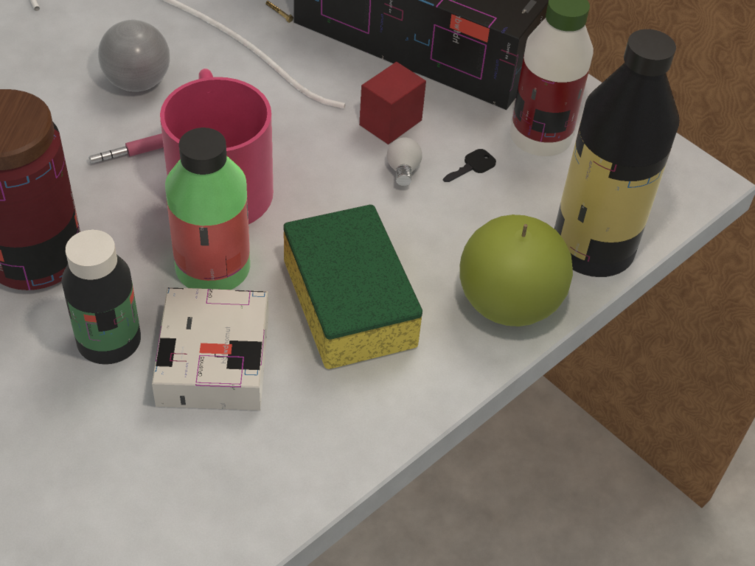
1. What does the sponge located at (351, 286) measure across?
2.9 in
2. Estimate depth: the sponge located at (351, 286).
31.2 in
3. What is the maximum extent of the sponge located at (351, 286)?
4.3 in
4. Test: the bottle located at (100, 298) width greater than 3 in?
no
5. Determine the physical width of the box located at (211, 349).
2.7 in
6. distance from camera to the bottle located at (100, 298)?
29.1 in
